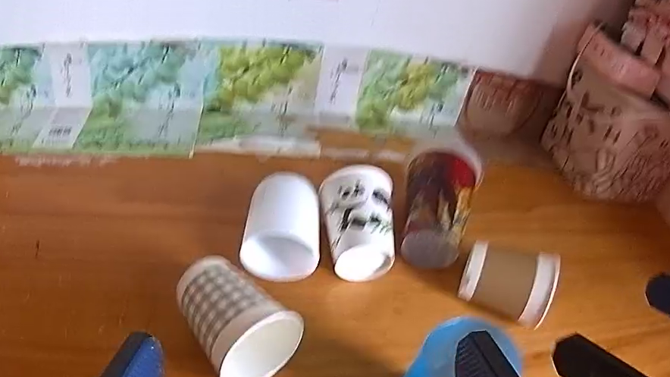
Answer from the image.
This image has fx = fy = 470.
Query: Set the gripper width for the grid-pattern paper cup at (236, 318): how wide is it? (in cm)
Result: 6.1 centimetres.
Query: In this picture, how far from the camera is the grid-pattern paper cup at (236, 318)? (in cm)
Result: 30.1 centimetres.
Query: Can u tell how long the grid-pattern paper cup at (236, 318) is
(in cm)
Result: 10.0 centimetres.
